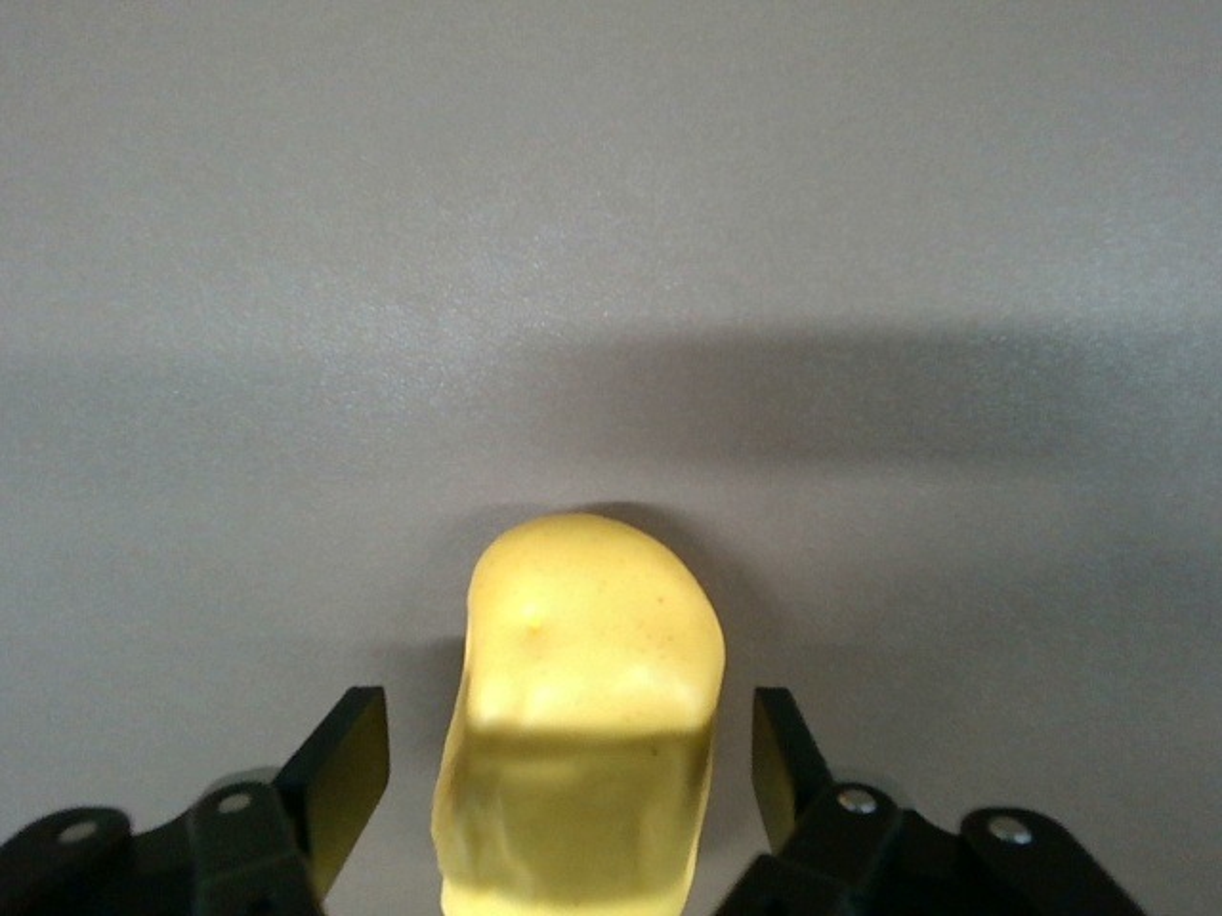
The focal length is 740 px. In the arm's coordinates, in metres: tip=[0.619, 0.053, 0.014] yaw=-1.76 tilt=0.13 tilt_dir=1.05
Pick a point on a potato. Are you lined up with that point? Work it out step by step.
Potato: at (579, 716)
Going straight down, the gripper lands at: (570, 745)
Error right in the image ≈ 0.008 m
Error up in the image ≈ 0.020 m
Image right, in the arm's axes = (cos(yaw), sin(yaw)) = (cos(-1.76), sin(-1.76)) = (-0.188, -0.982)
Image up, in the arm's axes = (-sin(yaw), cos(yaw)) = (0.982, -0.188)
Move = error right · image right + error up · image up = 0.008 · (-0.188, -0.982) + 0.020 · (0.982, -0.188) = (0.018, -0.012) m
New position = tip + move = (0.619, 0.053) + (0.018, -0.012) = (0.637, 0.041) m
Distance to move = √(0.018² + (-0.012)²) = 0.022 m
Lined up (within 0.02 m)? 0.022 ≥ 0.02, so no
